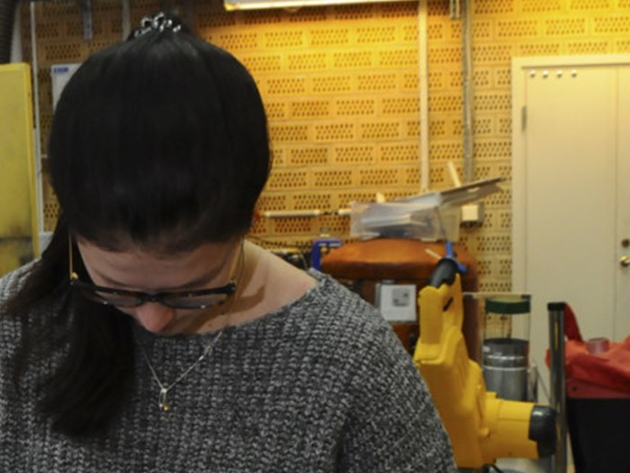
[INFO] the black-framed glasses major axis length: 0.14m.
